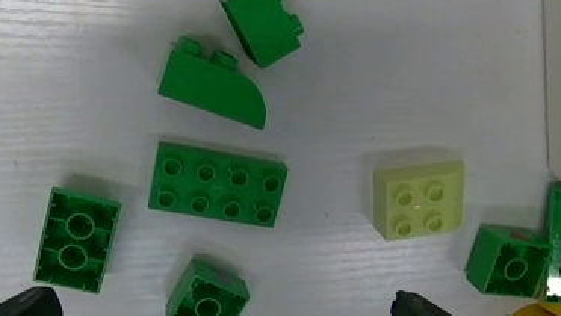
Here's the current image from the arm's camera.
Say the depth of the pale yellow-green lego at (418,200). [mm] Leave out the unit.
290
Before I pick it up, is the pale yellow-green lego at (418,200) wider than 100 millimeters? Answer yes or no.
no
